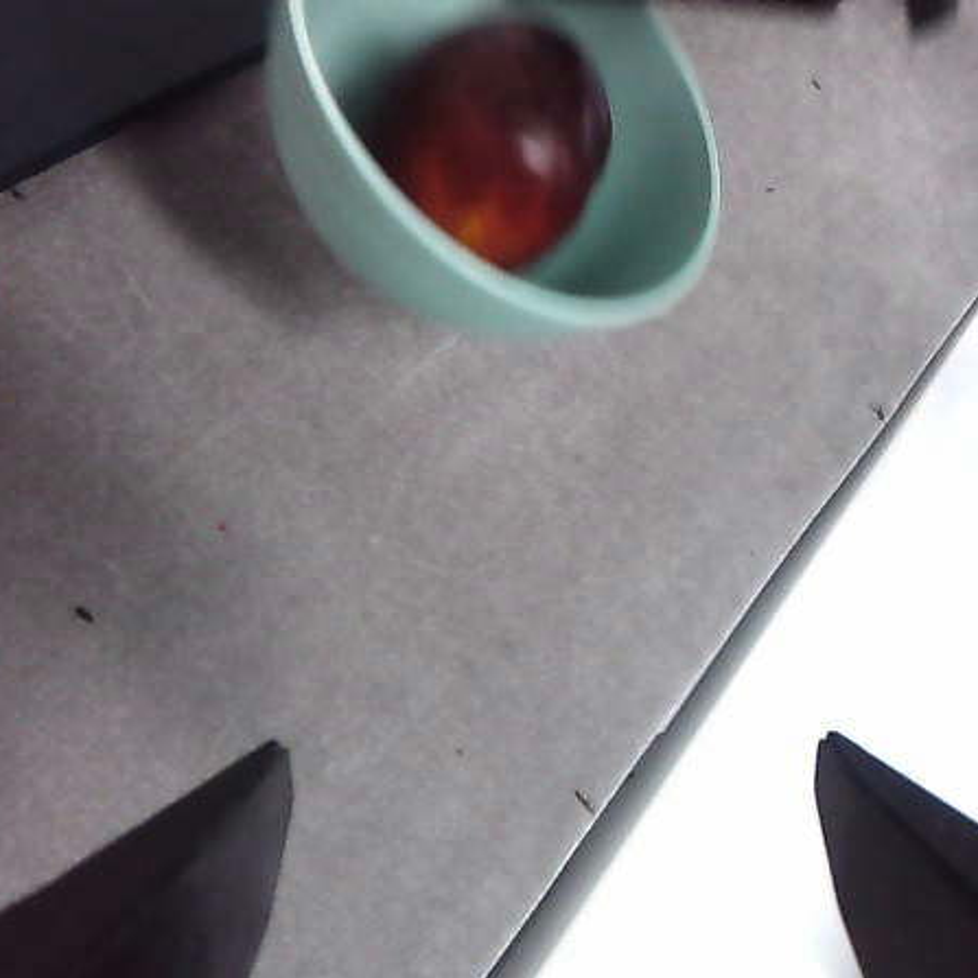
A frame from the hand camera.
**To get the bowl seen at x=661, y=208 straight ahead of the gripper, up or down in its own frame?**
up

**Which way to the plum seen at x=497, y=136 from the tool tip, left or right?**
left

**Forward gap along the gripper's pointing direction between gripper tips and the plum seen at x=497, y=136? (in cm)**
approximately 17.5 centimeters

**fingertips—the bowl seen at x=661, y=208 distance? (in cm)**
approximately 21.8 centimeters

